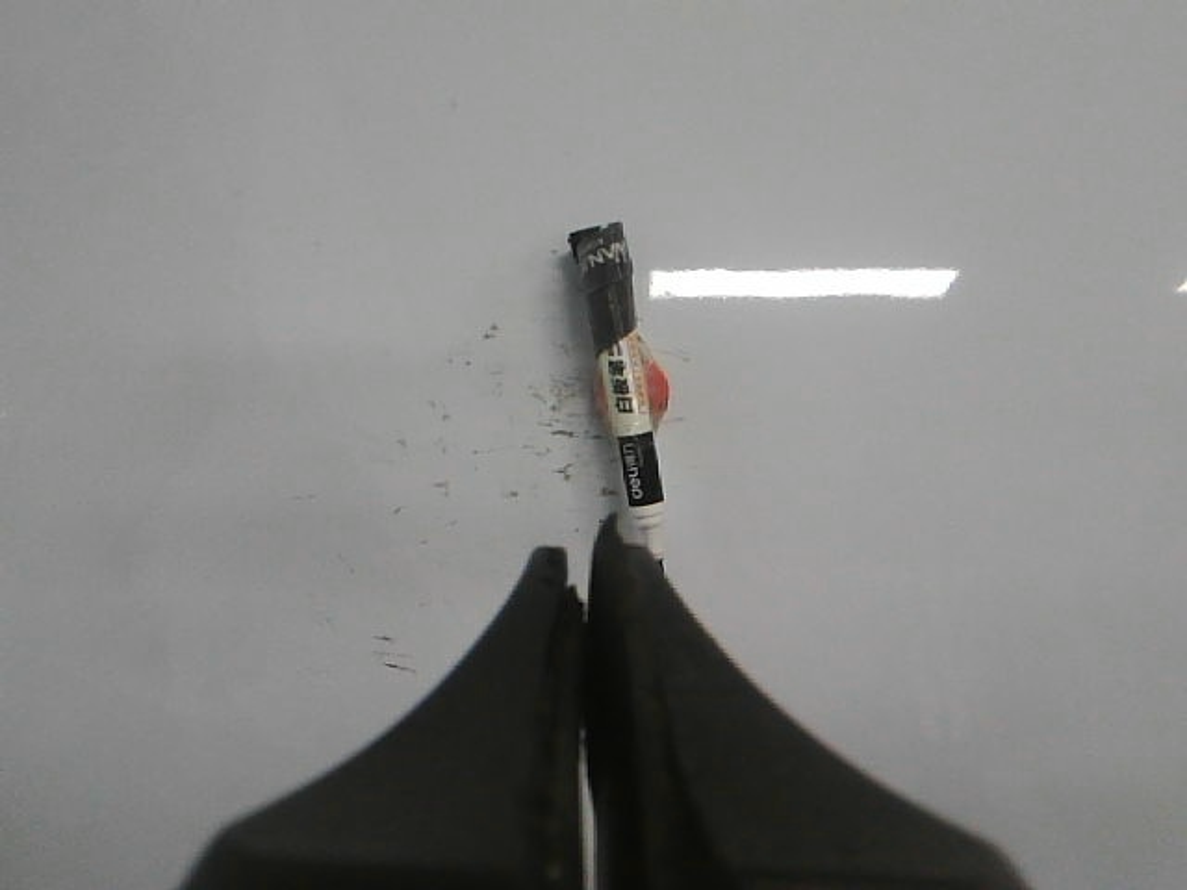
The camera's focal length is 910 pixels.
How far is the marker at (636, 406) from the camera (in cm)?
34.5
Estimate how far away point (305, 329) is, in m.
0.366
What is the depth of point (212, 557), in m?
0.375
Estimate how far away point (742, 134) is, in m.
0.362
